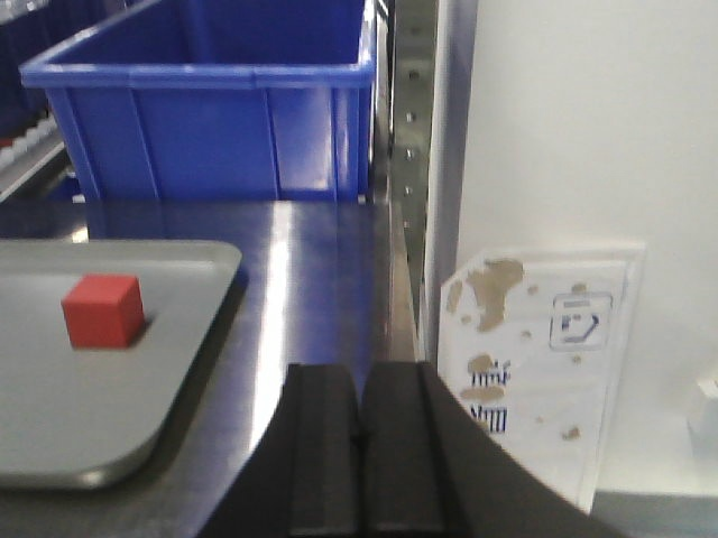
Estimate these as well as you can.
How much more depth does the spot at pixel (570, 130) have than the spot at pixel (365, 31)? A rough figure will do.
=> 181 mm
How much more depth does the spot at pixel (468, 277) have than the spot at pixel (341, 479)? A rough figure will do.
=> 766 mm
How much more depth does the spot at pixel (83, 19) have than the spot at pixel (218, 263)? A rough figure will do.
=> 557 mm
Checking: how far is the spot at pixel (623, 437) from my camera right now? A rough figure will do.
=> 993 mm
